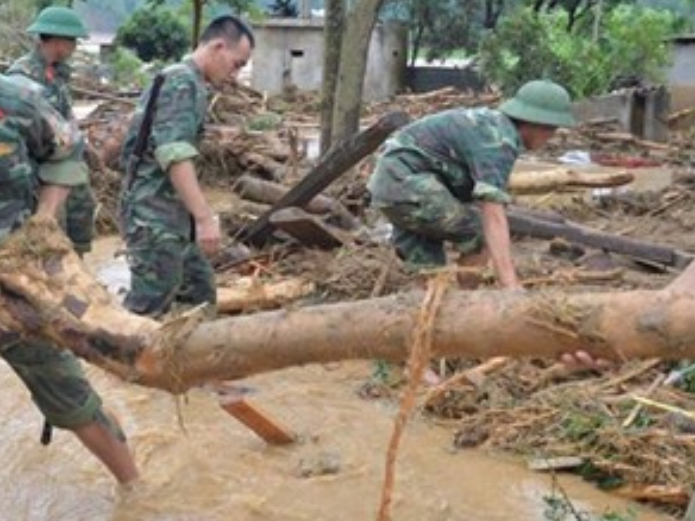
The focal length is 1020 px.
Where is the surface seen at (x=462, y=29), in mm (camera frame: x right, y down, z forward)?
(3092, -6186, 27480)

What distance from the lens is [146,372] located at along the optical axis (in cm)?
283

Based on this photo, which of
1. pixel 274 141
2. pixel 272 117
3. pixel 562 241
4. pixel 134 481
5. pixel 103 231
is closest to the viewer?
pixel 134 481

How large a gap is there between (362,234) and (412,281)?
60.8 inches

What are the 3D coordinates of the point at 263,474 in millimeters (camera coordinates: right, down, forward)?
(-354, 897, 4254)

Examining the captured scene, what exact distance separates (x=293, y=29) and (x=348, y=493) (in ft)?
75.3

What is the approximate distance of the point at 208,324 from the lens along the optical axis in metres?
2.77

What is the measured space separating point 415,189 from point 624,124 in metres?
13.6

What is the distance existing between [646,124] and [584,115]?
4.04 ft

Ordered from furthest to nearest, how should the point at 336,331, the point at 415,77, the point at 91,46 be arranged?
the point at 91,46, the point at 415,77, the point at 336,331

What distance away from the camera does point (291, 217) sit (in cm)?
765

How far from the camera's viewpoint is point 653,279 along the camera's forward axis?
6.97m

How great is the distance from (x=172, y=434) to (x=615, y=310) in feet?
9.79

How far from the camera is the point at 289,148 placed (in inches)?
483

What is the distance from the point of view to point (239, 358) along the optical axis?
2.68 m

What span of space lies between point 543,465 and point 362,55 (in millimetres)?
7162

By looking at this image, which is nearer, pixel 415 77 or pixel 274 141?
pixel 274 141

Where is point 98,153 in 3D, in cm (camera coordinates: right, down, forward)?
(-269, -116, 1102)

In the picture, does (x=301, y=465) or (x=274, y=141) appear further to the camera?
(x=274, y=141)

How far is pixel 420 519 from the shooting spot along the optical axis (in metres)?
3.85

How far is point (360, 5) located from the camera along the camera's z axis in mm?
10529

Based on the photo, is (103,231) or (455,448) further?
(103,231)

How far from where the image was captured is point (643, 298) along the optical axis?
220 cm
